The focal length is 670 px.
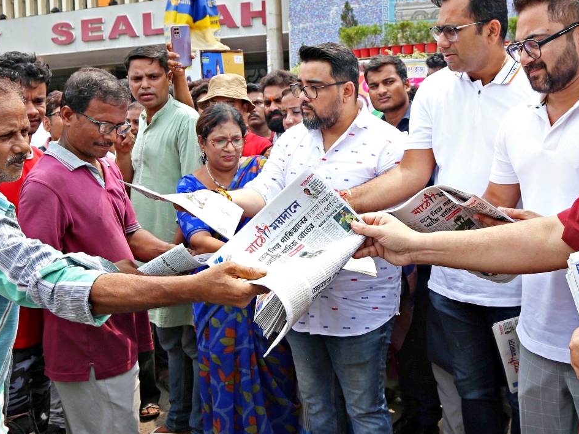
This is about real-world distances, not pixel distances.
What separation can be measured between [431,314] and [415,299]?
21.7 inches

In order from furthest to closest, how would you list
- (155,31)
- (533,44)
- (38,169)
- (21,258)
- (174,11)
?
(155,31) → (174,11) → (38,169) → (533,44) → (21,258)

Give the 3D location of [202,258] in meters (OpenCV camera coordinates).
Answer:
(-0.28, 0.13, 2.24)

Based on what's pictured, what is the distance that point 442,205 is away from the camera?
207 cm

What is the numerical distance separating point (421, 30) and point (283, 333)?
16.8 metres

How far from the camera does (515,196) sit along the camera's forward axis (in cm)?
255

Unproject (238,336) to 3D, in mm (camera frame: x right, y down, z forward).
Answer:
(-232, 559, 3233)

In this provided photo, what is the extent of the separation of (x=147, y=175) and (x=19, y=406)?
1643mm

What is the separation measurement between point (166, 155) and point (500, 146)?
7.62 ft

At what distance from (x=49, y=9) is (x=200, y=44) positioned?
865 inches

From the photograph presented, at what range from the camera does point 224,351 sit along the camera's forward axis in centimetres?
324

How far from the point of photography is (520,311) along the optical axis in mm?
2622

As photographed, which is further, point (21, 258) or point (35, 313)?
point (35, 313)

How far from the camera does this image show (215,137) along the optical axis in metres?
3.64

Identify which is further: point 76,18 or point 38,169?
point 76,18

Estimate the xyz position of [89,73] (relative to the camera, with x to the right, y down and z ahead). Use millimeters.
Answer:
(-870, -632, 3010)

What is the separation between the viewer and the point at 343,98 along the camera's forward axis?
318 cm

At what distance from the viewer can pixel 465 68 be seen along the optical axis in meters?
2.93

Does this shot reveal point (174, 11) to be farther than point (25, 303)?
Yes

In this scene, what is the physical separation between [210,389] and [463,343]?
1.26 meters

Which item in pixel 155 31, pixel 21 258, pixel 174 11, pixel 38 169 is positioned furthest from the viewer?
pixel 155 31

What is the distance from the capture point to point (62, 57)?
24.1 m

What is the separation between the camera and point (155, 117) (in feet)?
14.2
